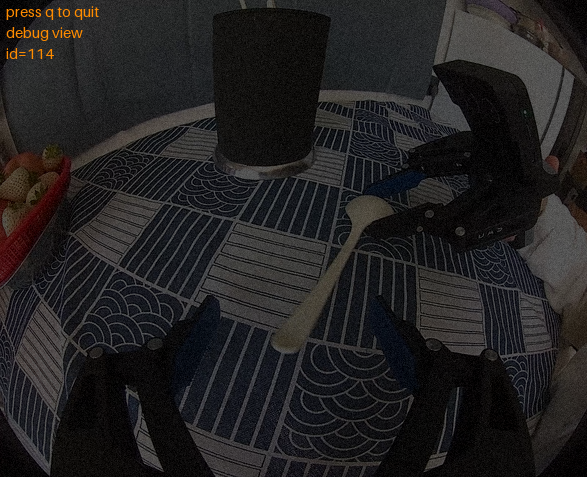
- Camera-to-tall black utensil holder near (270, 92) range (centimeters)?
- 15.2 centimetres or so.
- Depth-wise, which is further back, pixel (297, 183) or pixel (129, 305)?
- Pixel (297, 183).
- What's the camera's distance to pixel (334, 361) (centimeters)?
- Around 11.4 centimetres.
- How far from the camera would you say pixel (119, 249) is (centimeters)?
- About 14.4 centimetres.
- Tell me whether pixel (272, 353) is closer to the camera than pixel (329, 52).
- yep
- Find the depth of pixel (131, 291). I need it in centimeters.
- Around 12.5 centimetres.
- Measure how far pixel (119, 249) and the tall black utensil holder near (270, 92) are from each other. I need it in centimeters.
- roughly 17.5 centimetres
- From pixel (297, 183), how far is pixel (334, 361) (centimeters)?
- It comes to 15.8 centimetres.
